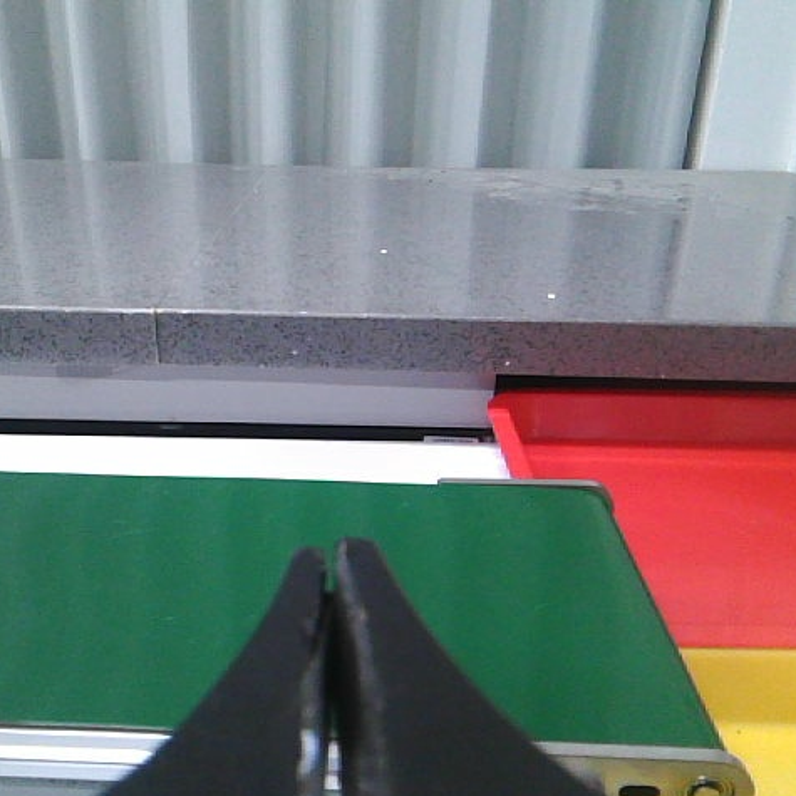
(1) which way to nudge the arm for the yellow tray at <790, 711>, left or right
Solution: right
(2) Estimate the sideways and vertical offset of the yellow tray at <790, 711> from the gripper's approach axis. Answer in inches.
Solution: 7.1 right, 6.7 down
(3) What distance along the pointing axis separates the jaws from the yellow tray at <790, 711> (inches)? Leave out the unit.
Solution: 6.7
